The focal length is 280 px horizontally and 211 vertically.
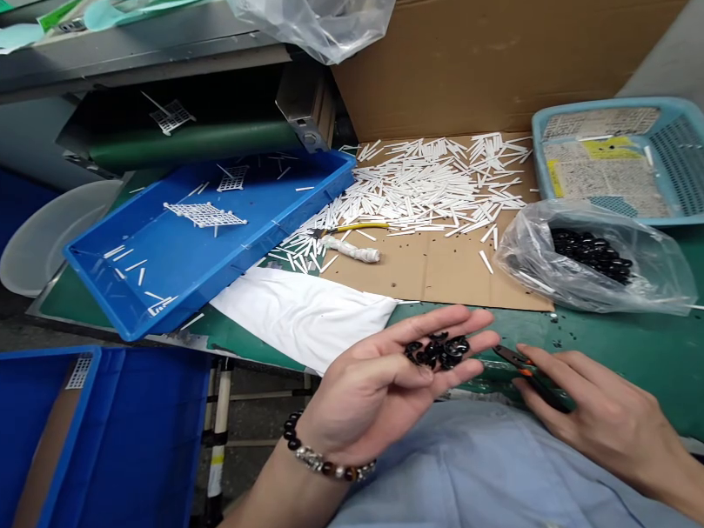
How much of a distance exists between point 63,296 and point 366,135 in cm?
83.6

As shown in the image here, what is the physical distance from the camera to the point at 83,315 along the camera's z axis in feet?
2.035

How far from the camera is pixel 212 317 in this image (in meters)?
0.517

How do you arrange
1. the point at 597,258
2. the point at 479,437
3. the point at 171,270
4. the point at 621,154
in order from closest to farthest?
the point at 479,437 < the point at 597,258 < the point at 621,154 < the point at 171,270

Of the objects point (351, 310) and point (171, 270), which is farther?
point (171, 270)

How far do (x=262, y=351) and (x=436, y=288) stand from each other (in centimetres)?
31.4

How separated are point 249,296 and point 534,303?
0.458 metres

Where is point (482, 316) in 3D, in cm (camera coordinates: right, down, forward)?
(9.9, 5.3, 20.9)

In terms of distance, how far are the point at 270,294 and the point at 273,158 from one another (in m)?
0.423

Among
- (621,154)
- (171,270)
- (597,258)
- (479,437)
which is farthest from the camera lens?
(171,270)

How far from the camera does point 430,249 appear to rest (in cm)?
45.5

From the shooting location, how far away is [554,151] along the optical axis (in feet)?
1.529

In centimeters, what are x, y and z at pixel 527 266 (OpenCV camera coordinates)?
(24.0, 0.5, 37.1)

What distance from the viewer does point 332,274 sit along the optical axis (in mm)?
479

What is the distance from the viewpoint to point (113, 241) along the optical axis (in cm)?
65.6

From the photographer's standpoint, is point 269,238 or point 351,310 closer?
point 351,310

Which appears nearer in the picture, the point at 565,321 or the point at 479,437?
the point at 479,437

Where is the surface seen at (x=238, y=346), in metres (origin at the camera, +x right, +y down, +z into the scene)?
(-0.190, 0.184, 0.477)

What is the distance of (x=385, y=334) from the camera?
21.3 centimetres

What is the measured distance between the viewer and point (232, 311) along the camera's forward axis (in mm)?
506

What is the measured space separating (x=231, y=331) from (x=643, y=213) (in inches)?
27.42

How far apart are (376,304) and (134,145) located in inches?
22.63

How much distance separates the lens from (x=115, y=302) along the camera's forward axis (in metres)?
0.583
